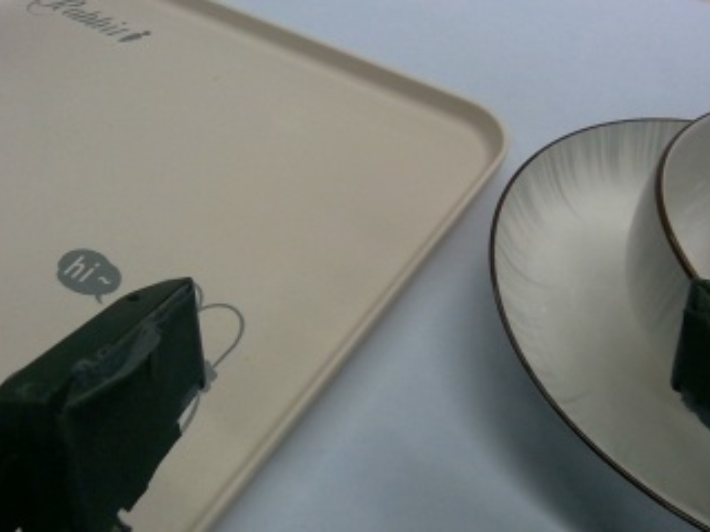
Prompt: How far from the camera would you say pixel (613, 85) is? Tell me briefly.
Response: 278mm from the camera.

Prompt: How far off is pixel (32, 497) from whoever took this picture? Answer in a sentence.
Response: The camera is 58mm from pixel (32, 497).

Prompt: Is it the case that pixel (513, 27) lies farther from the camera than pixel (704, 466)? Return a boolean.
Response: true

Prompt: farther from camera: pixel (673, 154) or pixel (151, 94)? Answer in a sentence.
Response: Pixel (151, 94) is the more distant one.

Prompt: What's the depth to pixel (242, 149)? Answer in a sentence.
Response: Its depth is about 251mm.

Prompt: How far would I have to move to get from pixel (613, 85) to pixel (242, 149) in a straight line? Tell me briefly.
Response: Roughly 220mm.

Prompt: How far is pixel (704, 466) away from pixel (151, 94)? Tell me briefly.
Response: Approximately 308mm.

